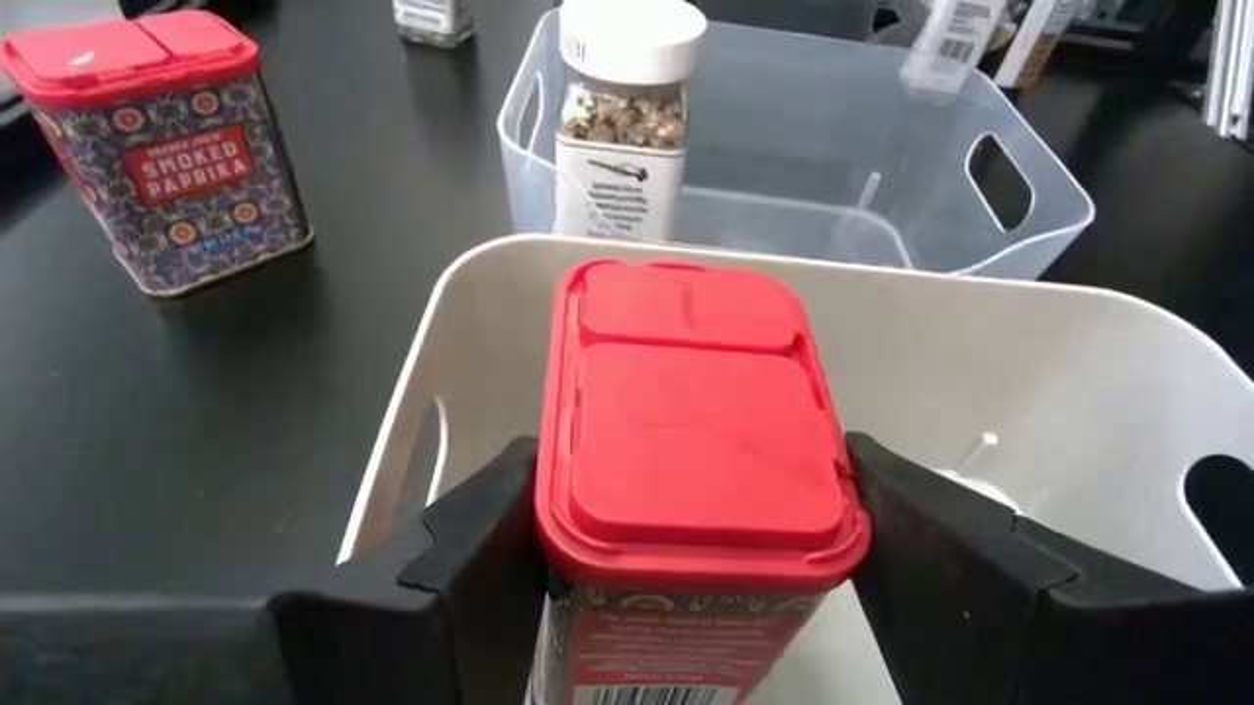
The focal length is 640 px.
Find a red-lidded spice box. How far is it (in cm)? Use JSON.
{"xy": [142, 89], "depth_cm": 19.5}
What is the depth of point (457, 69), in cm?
40.2
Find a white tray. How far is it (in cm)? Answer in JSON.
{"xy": [1064, 369], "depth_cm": 18.8}
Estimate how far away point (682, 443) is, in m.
0.090
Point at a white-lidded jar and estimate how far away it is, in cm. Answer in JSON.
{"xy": [629, 38], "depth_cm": 17.7}
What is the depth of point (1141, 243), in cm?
35.0
